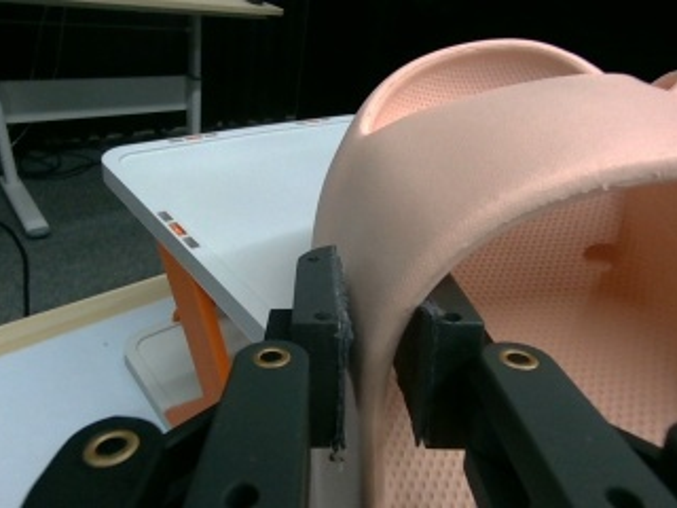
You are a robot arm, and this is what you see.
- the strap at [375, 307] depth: 8.7 cm
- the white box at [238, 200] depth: 25.5 cm
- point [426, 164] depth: 9.5 cm
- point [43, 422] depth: 30.4 cm
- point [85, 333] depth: 37.2 cm
